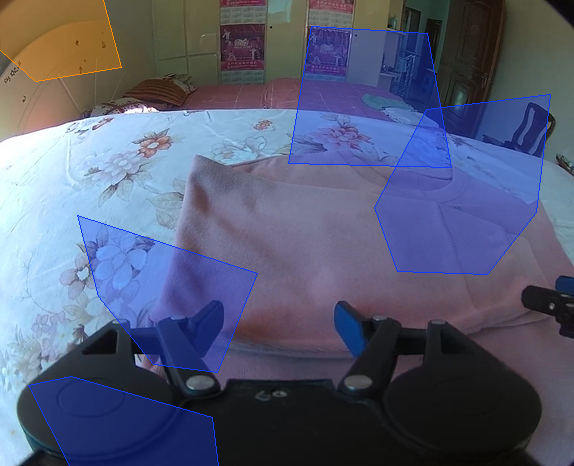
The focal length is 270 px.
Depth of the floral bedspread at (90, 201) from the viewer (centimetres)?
25.7 cm, roughly.
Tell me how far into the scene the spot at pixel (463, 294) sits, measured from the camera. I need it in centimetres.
The spot at pixel (463, 294) sits about 17.7 cm away.
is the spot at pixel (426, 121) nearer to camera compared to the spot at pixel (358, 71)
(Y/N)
Y
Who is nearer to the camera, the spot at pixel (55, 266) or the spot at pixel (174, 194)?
It looks like the spot at pixel (55, 266) is nearer.
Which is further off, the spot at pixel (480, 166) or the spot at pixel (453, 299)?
That's the spot at pixel (480, 166).
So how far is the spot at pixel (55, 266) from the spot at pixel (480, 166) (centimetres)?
roughly 63.2 cm
